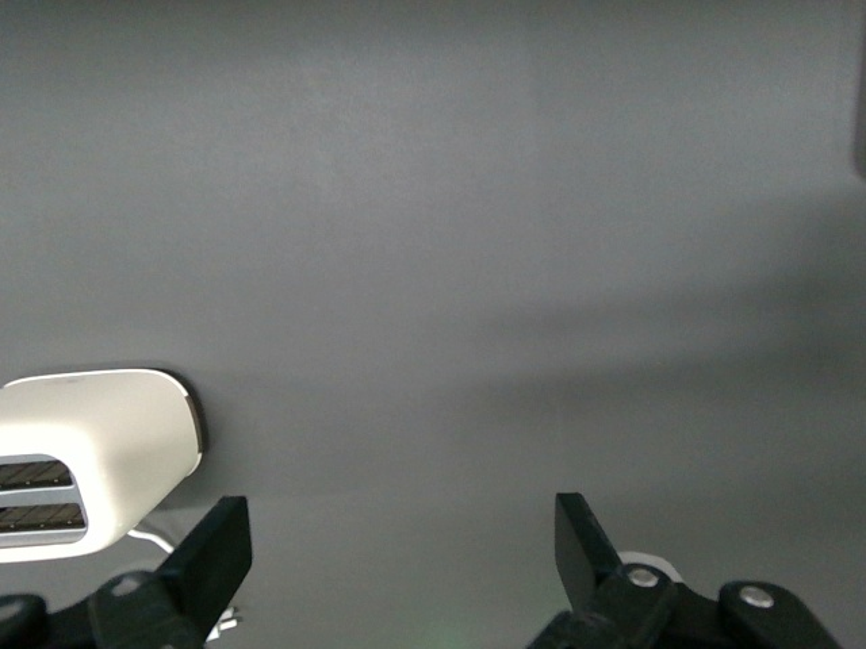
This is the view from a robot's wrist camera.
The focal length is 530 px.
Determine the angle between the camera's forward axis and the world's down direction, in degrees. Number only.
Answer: 14
